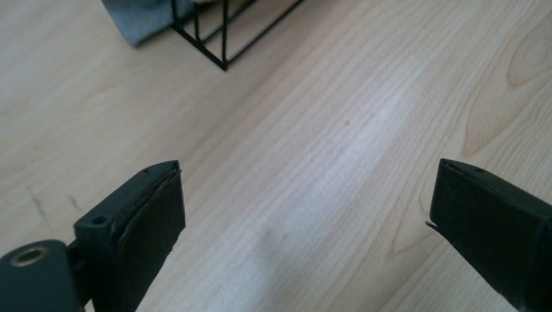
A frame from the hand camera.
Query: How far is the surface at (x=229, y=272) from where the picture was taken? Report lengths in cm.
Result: Roughly 15.9cm.
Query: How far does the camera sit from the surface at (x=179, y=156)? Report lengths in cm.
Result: Roughly 19.2cm.
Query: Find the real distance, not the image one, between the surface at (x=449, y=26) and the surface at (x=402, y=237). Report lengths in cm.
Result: Roughly 15.1cm.
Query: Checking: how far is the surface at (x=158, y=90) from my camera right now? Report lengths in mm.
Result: Roughly 215mm.
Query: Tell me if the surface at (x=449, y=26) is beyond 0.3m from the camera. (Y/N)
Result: N.
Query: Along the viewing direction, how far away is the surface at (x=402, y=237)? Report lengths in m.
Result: Roughly 0.151m.
